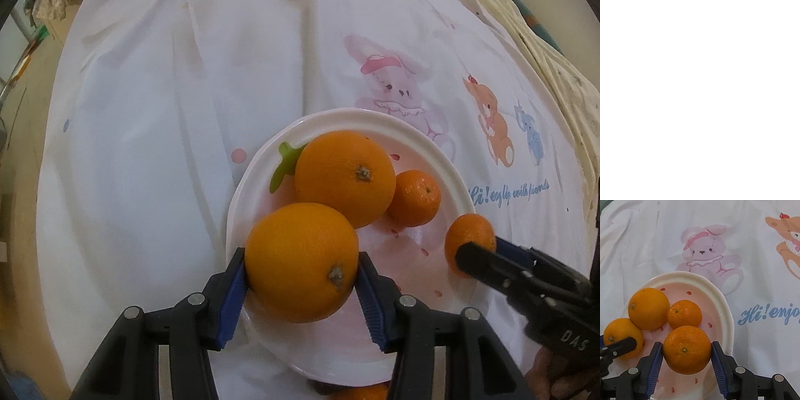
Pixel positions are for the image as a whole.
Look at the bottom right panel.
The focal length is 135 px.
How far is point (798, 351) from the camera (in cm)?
10.5
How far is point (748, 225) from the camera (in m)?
0.17
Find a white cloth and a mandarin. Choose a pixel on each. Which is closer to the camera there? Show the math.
White cloth: at (768, 275), depth ≈ 13.6 cm
Mandarin: at (685, 314), depth ≈ 15.6 cm
Depths: 13.6 < 15.6
Closer to the camera: white cloth
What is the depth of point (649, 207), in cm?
32.6
